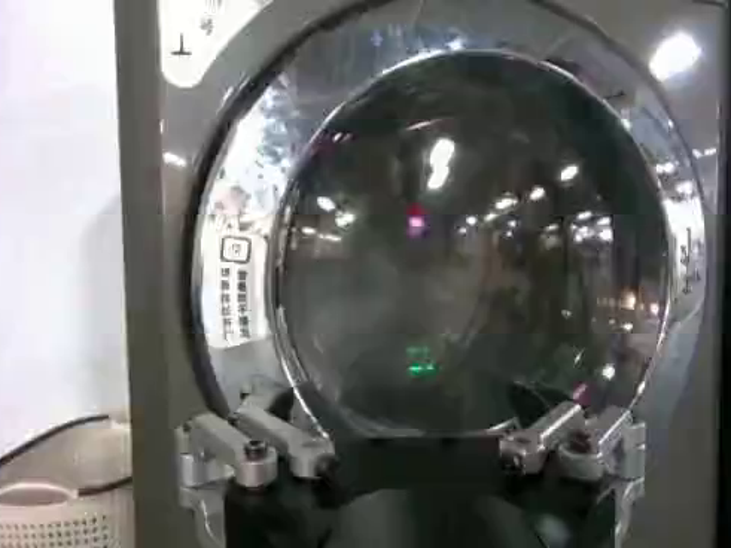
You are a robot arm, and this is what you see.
Q1. Camera-to-spot at (160, 241) range? A rough figure will do. Spell it out.
A1. Forty-six centimetres.

Q2. Estimate, in the real 3D scene, the distance from the spot at (578, 81) to the spot at (160, 241). A rough figure will do. Spell it out.
A2. Forty-four centimetres.

Q3. What's the z-distance of the spot at (289, 376) from the camera? A rough figure will do. Spell it out.
A3. Forty-six centimetres.

Q4. What depth would a depth sensor at the camera report for the spot at (472, 368)? A rough figure will do. Spell it out.
A4. Fifty-four centimetres.

